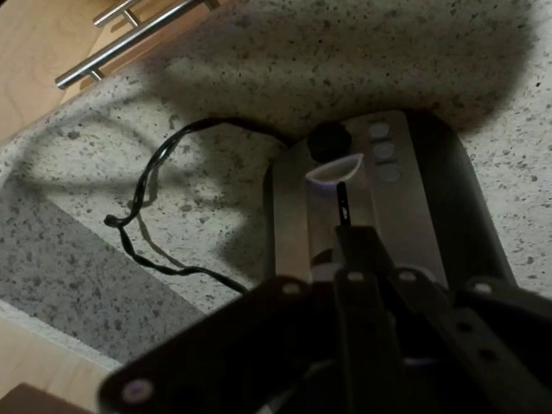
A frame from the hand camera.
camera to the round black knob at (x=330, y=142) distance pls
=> Its depth is about 297 millimetres.
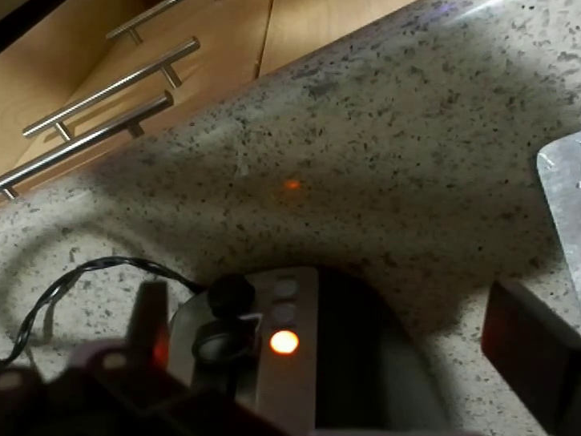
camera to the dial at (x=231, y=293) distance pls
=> Its depth is about 337 millimetres.
